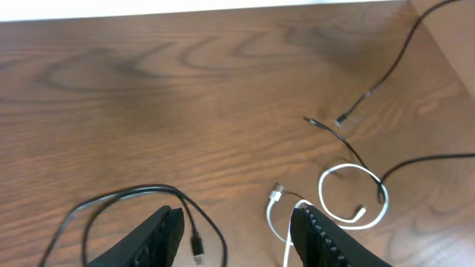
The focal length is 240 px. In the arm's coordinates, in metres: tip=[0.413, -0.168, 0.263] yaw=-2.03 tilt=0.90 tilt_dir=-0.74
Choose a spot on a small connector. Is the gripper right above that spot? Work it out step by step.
Small connector: at (276, 193)
Where the gripper would land: (171, 229)
Offset right in the picture ≈ 0.160 m
Offset up in the picture ≈ 0.057 m
Picture right, in the arm's axes = (cos(yaw), sin(yaw)) = (cos(-2.03), sin(-2.03)) = (-0.443, -0.896)
Picture up, in the arm's axes = (-sin(yaw), cos(yaw)) = (0.896, -0.443)
Move = offset right × picture right + offset up × picture up = 0.160 × (-0.443, -0.896) + 0.057 × (0.896, -0.443) = (-0.020, -0.169) m
Goal = tip + move = (0.413, -0.168) + (-0.020, -0.169) = (0.393, -0.337) m
Distance to move = √((-0.020)² + (-0.169)²) = 0.170 m
Lined up (within 0.02 m)? 0.170 ≥ 0.02, so no
